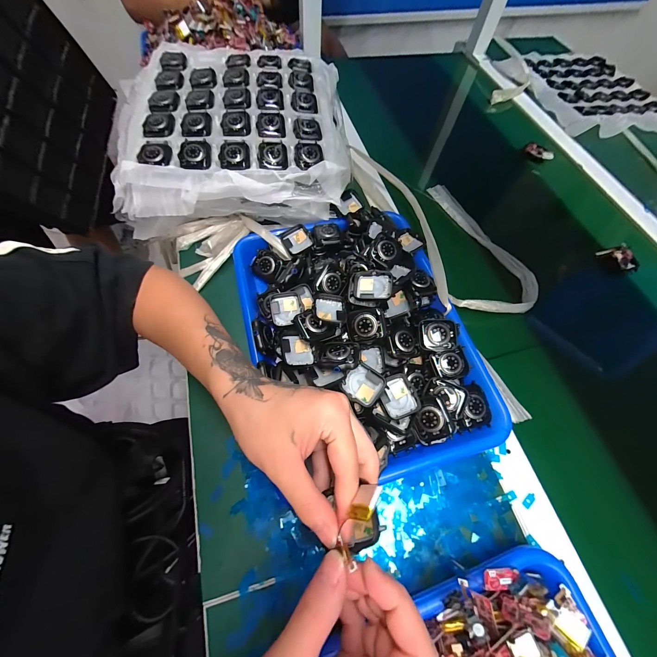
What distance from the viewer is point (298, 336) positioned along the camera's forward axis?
315 mm

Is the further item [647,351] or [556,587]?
[647,351]

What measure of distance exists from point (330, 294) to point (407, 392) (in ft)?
0.456

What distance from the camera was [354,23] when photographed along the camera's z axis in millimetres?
1063

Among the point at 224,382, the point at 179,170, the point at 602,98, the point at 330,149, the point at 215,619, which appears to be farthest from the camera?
the point at 602,98

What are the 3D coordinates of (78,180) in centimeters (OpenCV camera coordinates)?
(-53.1, -31.6, 59.8)

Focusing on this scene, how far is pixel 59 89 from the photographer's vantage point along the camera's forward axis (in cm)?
54.5

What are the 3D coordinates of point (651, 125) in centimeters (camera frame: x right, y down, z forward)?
(66.5, -41.8, 57.8)

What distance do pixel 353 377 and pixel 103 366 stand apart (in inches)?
11.12

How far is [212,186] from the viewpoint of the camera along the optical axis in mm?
351

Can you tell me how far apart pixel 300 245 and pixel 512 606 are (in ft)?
1.336

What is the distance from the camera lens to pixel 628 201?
1.616 feet

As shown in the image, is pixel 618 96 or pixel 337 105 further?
pixel 618 96

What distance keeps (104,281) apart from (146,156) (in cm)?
18.4

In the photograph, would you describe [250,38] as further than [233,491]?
Yes

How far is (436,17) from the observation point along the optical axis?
108.8 cm

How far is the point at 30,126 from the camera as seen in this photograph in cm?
50.0

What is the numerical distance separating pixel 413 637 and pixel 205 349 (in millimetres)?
221

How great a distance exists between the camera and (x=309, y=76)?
1.460 ft

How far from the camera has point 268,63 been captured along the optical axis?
1.465 feet

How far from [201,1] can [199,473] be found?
842 millimetres

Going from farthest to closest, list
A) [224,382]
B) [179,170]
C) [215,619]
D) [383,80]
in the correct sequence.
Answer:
[383,80] → [179,170] → [215,619] → [224,382]

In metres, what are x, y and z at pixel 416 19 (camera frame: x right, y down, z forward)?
(0.340, -1.191, 1.081)
